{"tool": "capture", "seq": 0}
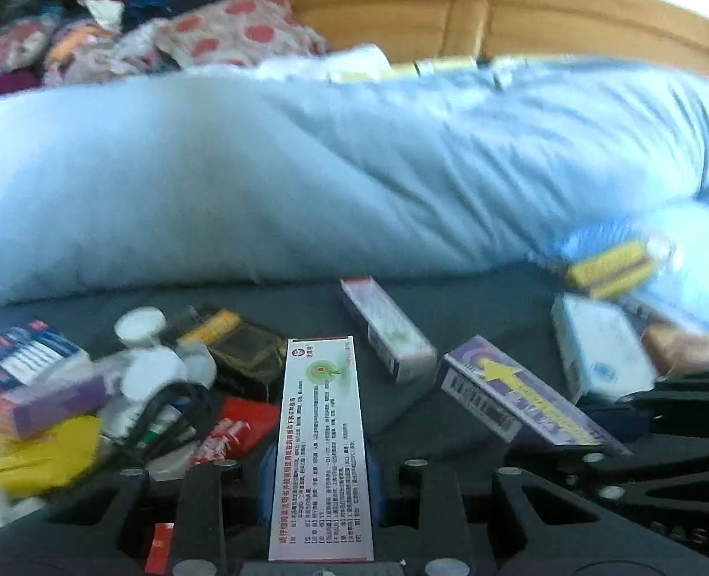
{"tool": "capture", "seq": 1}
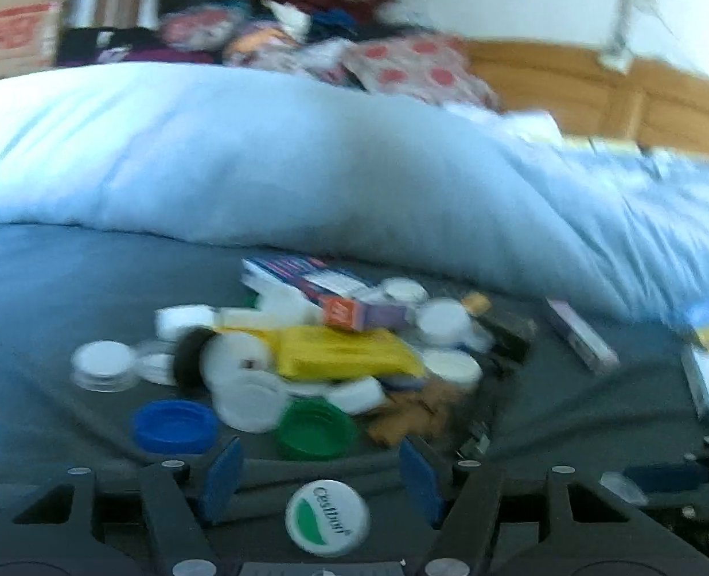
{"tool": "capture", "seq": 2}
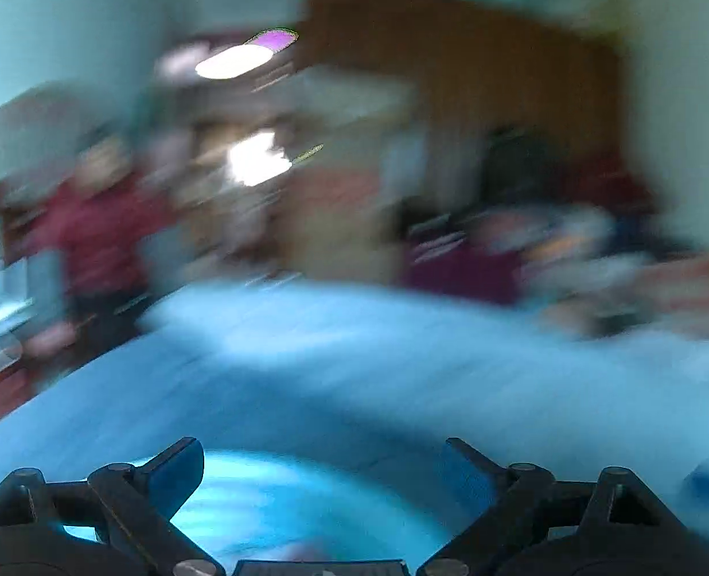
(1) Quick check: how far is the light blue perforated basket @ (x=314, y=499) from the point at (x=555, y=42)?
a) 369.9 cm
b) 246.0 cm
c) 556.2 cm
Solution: b) 246.0 cm
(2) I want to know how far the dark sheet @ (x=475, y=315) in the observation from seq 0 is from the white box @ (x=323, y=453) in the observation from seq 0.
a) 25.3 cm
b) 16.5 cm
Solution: a) 25.3 cm
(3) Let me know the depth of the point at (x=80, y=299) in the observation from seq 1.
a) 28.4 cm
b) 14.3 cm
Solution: a) 28.4 cm
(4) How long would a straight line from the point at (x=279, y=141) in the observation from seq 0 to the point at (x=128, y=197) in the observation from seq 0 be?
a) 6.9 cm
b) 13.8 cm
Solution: b) 13.8 cm
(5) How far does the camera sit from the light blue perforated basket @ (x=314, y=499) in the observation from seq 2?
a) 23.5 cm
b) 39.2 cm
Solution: b) 39.2 cm
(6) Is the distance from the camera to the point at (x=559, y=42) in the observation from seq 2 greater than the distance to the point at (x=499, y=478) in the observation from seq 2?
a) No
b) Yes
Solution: b) Yes
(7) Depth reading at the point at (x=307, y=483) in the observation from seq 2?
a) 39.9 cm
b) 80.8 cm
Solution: a) 39.9 cm
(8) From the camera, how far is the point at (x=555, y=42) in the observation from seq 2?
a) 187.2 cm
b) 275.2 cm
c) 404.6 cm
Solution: a) 187.2 cm
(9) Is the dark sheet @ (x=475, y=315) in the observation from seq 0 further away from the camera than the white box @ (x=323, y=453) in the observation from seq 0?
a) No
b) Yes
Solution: b) Yes
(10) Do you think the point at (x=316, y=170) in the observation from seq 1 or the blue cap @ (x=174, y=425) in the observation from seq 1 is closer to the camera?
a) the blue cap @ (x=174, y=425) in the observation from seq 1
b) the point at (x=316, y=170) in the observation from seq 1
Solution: a) the blue cap @ (x=174, y=425) in the observation from seq 1
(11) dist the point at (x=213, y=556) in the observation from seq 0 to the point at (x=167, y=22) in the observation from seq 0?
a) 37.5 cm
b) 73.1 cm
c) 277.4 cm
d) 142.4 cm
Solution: d) 142.4 cm
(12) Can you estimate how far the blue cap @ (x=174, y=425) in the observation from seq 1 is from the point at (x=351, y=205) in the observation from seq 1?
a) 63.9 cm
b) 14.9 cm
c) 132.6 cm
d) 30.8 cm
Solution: d) 30.8 cm
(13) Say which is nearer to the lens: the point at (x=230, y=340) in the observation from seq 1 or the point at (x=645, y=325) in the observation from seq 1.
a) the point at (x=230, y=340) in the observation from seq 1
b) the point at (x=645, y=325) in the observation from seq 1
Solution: a) the point at (x=230, y=340) in the observation from seq 1
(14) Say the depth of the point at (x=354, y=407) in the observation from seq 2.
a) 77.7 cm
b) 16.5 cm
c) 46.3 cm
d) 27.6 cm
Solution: a) 77.7 cm
